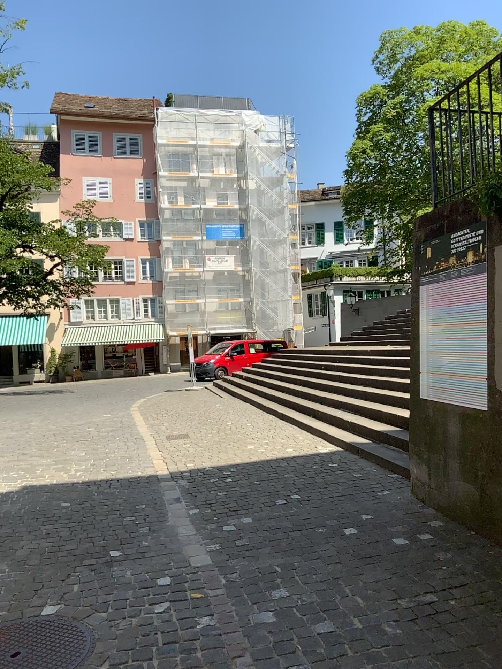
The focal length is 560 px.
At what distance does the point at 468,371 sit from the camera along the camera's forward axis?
398 cm

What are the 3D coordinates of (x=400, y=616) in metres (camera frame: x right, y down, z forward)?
(0.74, 1.42, 2.79)

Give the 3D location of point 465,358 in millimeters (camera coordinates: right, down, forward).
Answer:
(1531, 183, 4004)

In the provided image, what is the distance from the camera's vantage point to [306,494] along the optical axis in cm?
497

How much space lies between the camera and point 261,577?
3336 millimetres

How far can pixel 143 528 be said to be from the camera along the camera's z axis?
433 centimetres

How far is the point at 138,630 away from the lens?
2795 millimetres

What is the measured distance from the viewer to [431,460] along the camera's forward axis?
447 centimetres

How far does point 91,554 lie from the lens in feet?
12.6

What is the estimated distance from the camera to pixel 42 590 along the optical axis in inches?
130

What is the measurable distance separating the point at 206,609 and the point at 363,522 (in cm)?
158

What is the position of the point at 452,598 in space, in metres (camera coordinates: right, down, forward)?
(1.05, 1.40, 2.93)

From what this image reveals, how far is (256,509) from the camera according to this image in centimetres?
462

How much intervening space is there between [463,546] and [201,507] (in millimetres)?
2158
